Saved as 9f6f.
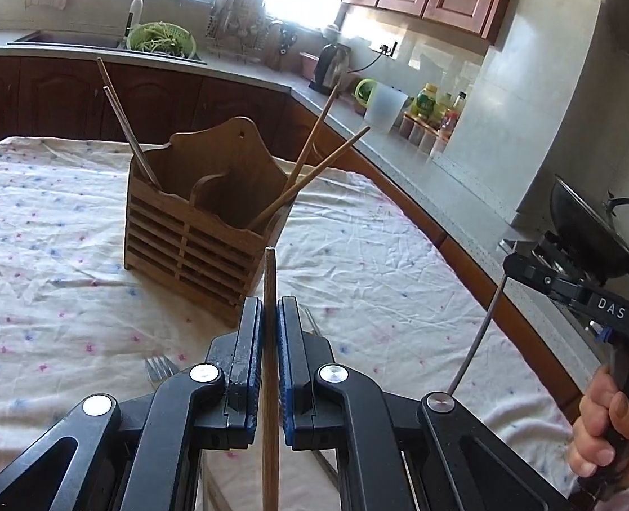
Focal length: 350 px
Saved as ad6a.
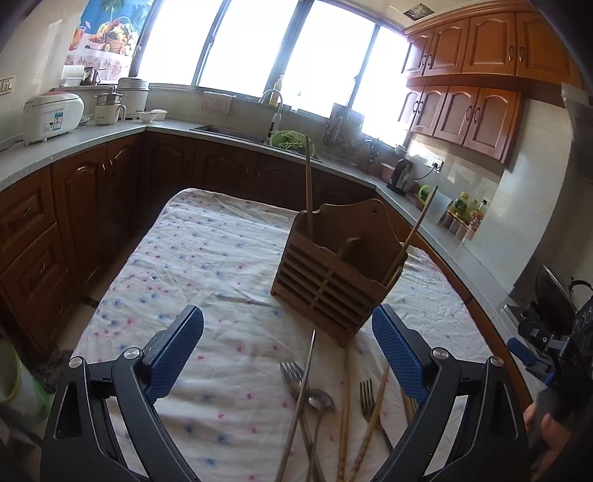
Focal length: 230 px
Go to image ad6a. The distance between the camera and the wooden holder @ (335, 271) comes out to 10.6 inches.
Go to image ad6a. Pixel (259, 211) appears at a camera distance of 21.6 inches.
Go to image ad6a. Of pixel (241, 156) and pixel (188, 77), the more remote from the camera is pixel (188, 77).
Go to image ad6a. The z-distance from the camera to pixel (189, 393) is 7.0 inches.
